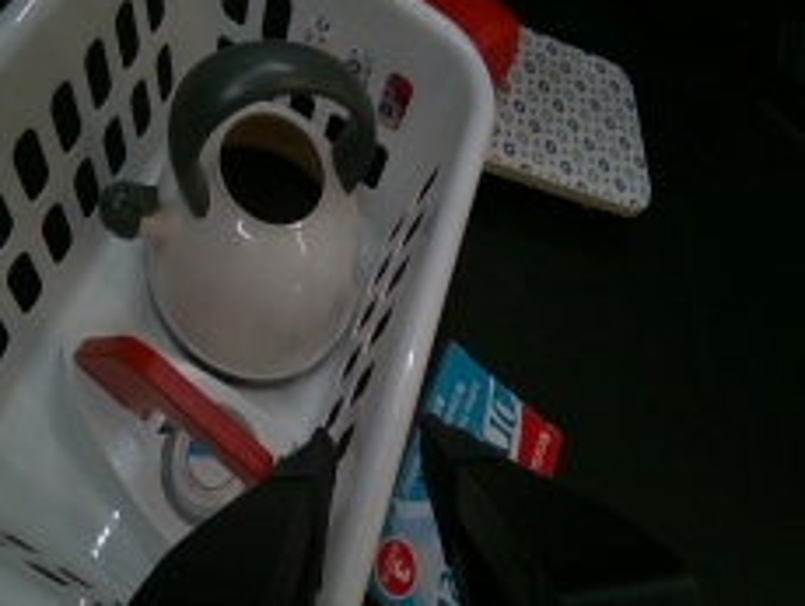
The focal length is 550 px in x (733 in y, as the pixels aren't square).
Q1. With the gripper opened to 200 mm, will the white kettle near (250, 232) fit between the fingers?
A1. Yep.

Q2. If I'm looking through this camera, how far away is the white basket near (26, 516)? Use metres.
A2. ~0.242 m.

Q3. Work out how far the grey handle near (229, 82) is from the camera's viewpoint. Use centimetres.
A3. ~21.8 cm.

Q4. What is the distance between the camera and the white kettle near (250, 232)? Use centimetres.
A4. ~25.3 cm.

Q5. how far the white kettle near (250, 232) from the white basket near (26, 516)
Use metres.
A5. ~0.138 m.

